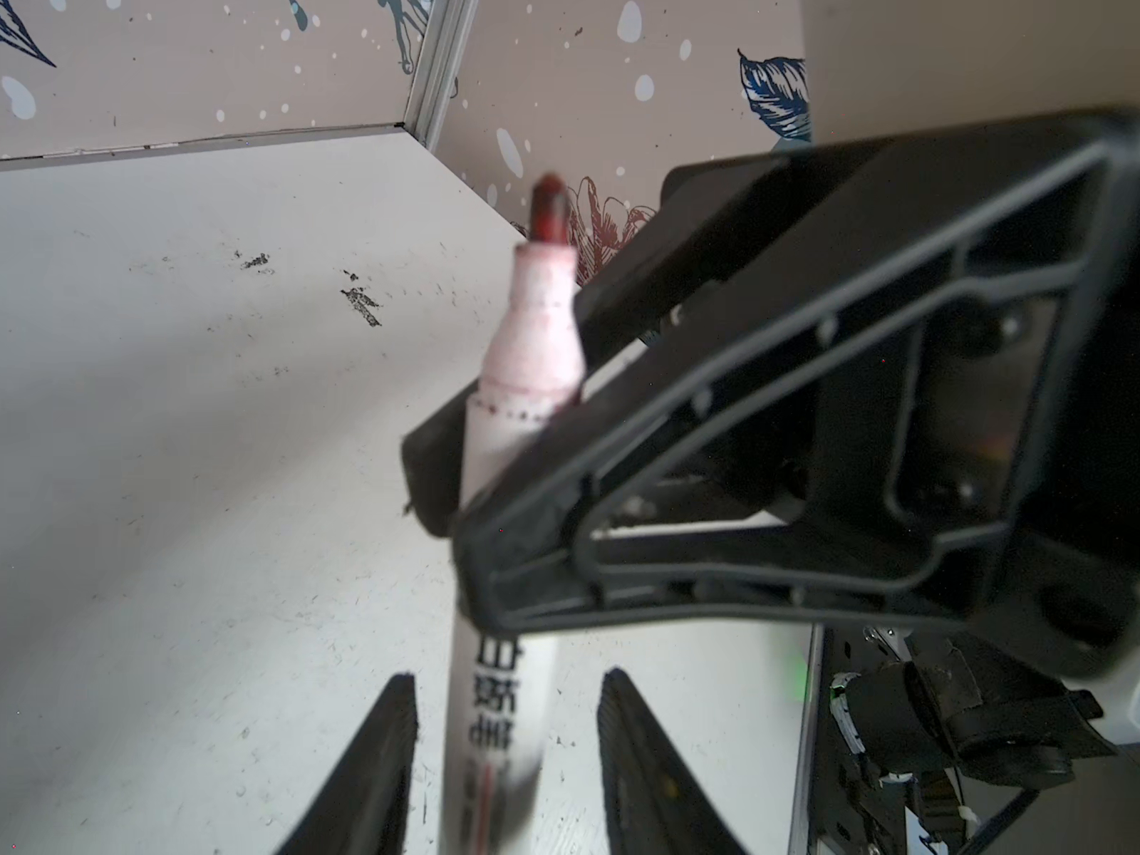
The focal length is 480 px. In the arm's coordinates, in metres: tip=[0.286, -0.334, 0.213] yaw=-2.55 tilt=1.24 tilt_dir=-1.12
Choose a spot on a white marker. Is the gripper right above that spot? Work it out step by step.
White marker: pixel (529, 333)
Spot straight below the gripper: (501, 695)
Gap right in the image ≈ -0.022 m, after correcting for the viewing angle (in raw pixels, the point is right of the landing spot)
Gap up in the image ≈ 0.025 m
Image right, in the arm's axes = (cos(yaw), sin(yaw)) = (cos(-2.55), sin(-2.55)) = (-0.830, -0.558)
Image up, in the arm's axes = (-sin(yaw), cos(yaw)) = (0.558, -0.830)
Move = gap right × image right + gap up × image up = -0.022 × (-0.830, -0.558) + 0.025 × (0.558, -0.830) = (0.032, -0.008) m
Target = tip + move = (0.286, -0.334) + (0.032, -0.008) = (0.318, -0.342) m
Distance to move = √(0.032² + (-0.008)²) = 0.033 m
Lined up (within 0.02 m)? 0.033 ≥ 0.02, so no
